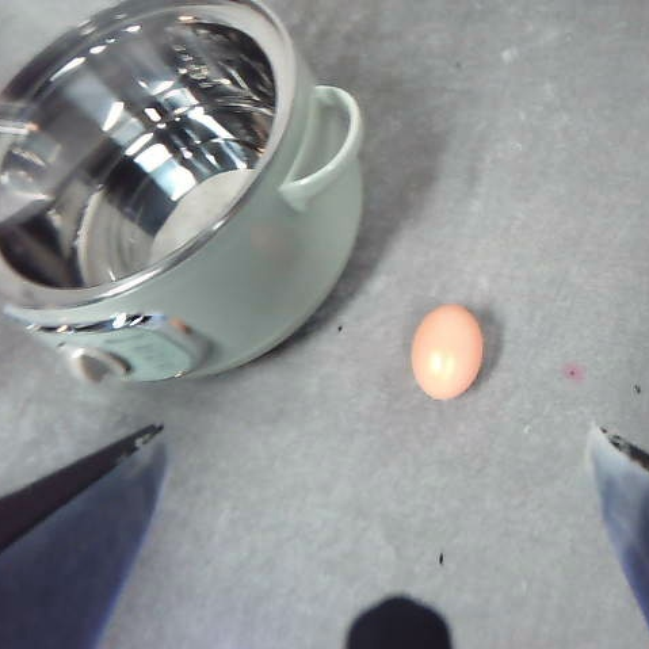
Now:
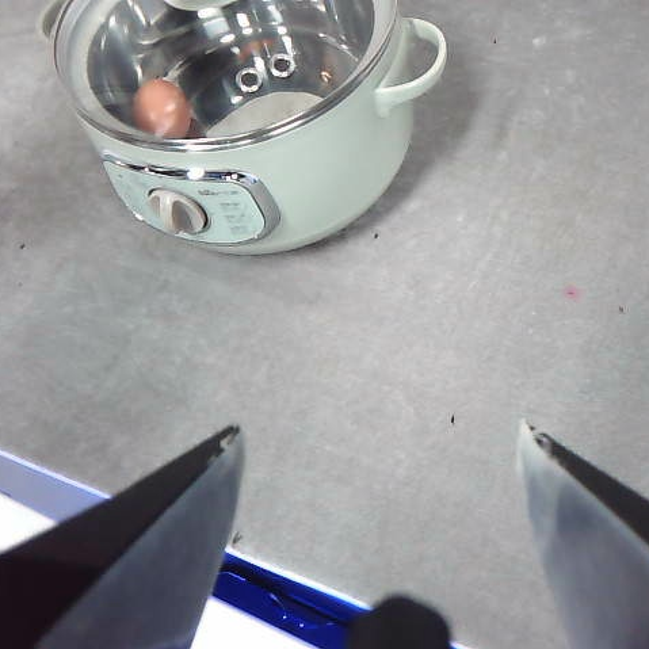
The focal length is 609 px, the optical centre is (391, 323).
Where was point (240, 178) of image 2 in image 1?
[146, 320]
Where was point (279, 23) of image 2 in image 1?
[191, 106]
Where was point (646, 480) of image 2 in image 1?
out of view
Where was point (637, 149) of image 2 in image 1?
[639, 170]
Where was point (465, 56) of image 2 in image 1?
[425, 90]
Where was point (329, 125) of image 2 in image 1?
[229, 242]
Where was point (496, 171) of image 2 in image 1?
[470, 226]
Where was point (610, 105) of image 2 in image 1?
[600, 118]
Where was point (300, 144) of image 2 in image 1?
[198, 271]
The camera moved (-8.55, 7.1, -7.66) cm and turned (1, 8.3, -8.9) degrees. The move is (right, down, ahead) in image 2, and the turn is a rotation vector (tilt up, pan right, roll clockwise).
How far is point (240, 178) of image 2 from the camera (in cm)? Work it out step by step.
Same point in image 1: (146, 320)
Lens distortion: small
With the camera's turn undone = (146, 320) rotated by (-1, -8.3, 8.9) degrees = (40, 283)
Parallax in x = 40 - 240 = -200 px
Pixels from centre = 40 - 391 = -351 px
Depth = (focal length * move right - pixels from centre * move ahead) / parallax = (609 * (-8.55) - (-351) * (-7.66)) / (-200) = (-5206.95 - 2688.66) / (-200) = -7895.61 / (-200) = 39.5 cm
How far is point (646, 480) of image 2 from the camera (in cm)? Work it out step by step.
Same point in image 1: out of view, so can't triangulate
Depth by eye: about 39.0 cm
